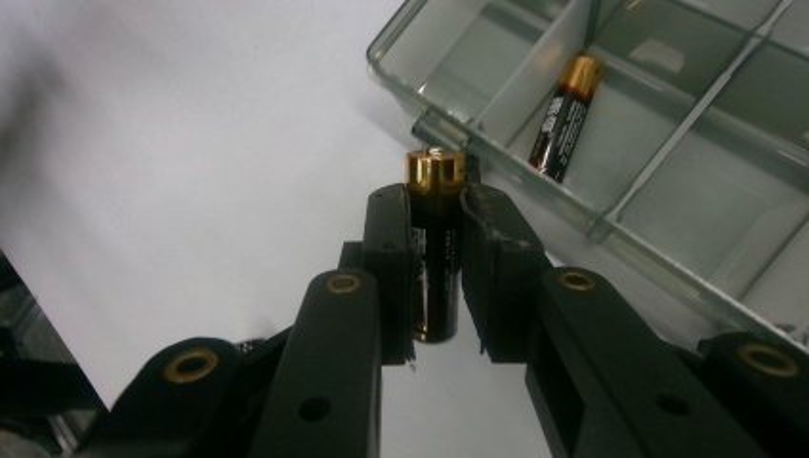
[request] Suppose the black-and-gold battery at pixel (435, 166) is centered in the frame; which way should the camera turn to center the gold-topped battery at pixel (580, 81) instead, right or left?
[reply] Right
[request] To avoid crossing, the arm entering from the image's right edge should take which object, the gold-topped battery at pixel (580, 81) or the black-and-gold battery at pixel (435, 166)?
[reply] The gold-topped battery
[request] Ranking the objects by how close they appear to the image's bottom edge, closest first, does the black-and-gold battery at pixel (435, 166) rank above the gold-topped battery at pixel (580, 81)?
[reply] Yes
[request] If someone blew on the box at pixel (676, 212) from the side facing away from the middle of the photo, which way would it drift in the image, left or right?
[reply] Left
[request] If the box at pixel (676, 212) gets towed away from the middle of the image, which side goes first, right or left?
[reply] Right
